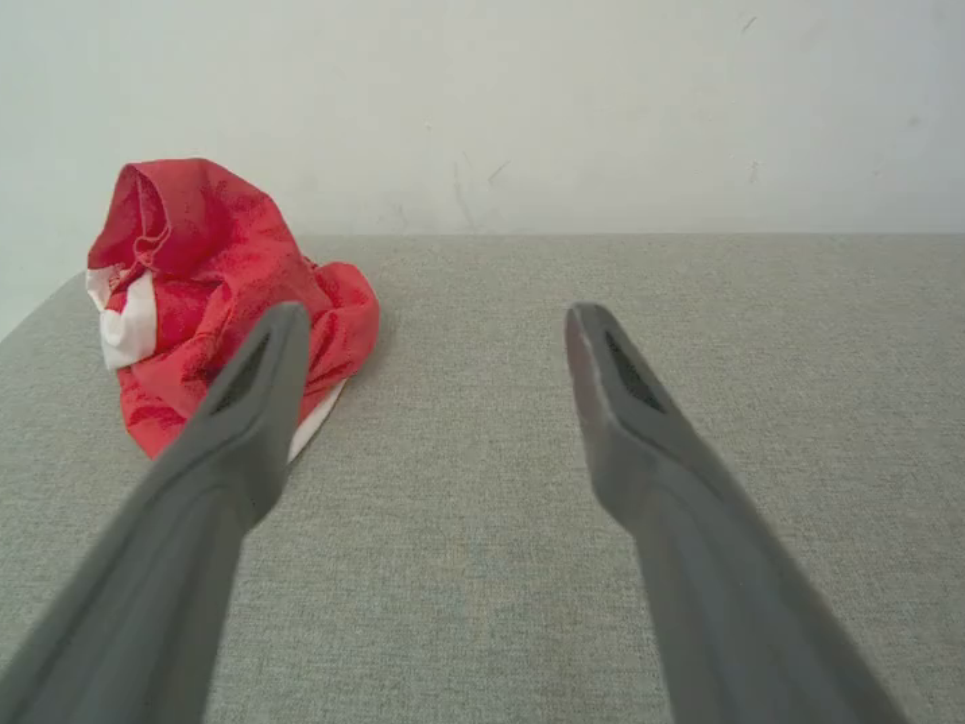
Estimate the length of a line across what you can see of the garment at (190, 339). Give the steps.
Physical size ≈ 12.2 cm
Edges: (128, 427), (279, 214)
Apparent size = √((279 - 128)² + (427 - 214)²) = 261 px
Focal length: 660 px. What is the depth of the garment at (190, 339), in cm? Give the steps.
Distance from the camera = focal length × physical size / apparent size = 660 × 12.2 / 261 = 30.9 cm
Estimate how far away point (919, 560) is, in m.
0.235
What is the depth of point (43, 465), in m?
0.315
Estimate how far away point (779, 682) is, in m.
0.053
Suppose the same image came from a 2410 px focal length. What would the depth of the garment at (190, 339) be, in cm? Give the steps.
Distance from the camera = focal length × physical size / apparent size = 2410 × 12.2 / 261 = 112.7 cm
